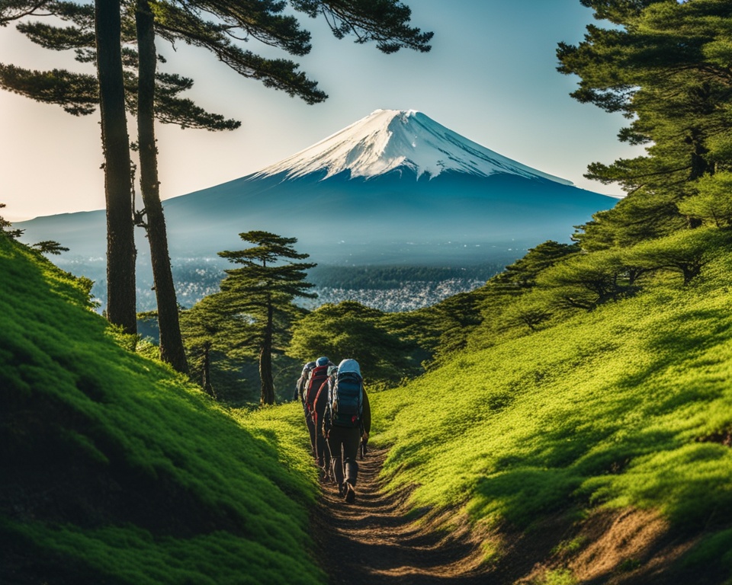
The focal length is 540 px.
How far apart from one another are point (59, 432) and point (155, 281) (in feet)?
28.7

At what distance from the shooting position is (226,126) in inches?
626

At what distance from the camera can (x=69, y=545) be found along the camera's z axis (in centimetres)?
416

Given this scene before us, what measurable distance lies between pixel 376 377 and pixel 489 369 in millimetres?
17313

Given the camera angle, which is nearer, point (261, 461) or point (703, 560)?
point (703, 560)

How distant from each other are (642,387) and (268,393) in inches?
920

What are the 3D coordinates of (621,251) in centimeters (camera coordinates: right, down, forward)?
(846, -135, 1792)

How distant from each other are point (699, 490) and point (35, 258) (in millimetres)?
12323

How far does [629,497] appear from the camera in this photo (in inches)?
231

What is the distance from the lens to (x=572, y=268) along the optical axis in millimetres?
21453

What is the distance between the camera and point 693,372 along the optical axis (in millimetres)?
8602

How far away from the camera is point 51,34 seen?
556 inches

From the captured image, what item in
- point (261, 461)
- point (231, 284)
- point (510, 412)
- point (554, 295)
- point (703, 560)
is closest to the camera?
point (703, 560)

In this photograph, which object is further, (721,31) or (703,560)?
(721,31)

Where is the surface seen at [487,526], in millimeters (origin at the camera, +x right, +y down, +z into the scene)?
(1695, 3268, 7555)

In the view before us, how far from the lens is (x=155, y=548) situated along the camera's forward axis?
15.6 feet

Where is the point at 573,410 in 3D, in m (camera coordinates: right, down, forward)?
(3.83, 2.17, 9.99)

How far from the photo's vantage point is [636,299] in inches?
699

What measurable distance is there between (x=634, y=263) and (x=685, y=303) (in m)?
2.76

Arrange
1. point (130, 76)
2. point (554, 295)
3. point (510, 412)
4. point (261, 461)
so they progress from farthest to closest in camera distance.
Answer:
1. point (554, 295)
2. point (130, 76)
3. point (510, 412)
4. point (261, 461)

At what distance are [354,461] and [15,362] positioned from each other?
5.70 metres

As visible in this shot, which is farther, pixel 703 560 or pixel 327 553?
pixel 327 553

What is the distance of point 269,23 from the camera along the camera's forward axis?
523 inches
